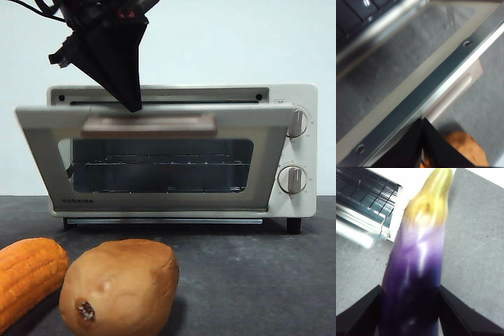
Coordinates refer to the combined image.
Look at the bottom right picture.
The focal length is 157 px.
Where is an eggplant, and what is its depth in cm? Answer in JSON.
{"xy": [415, 273], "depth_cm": 8.9}
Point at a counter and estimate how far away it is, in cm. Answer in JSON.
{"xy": [482, 255], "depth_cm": 48.8}
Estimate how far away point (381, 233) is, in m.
0.395
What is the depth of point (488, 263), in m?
0.482
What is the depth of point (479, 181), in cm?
64.6
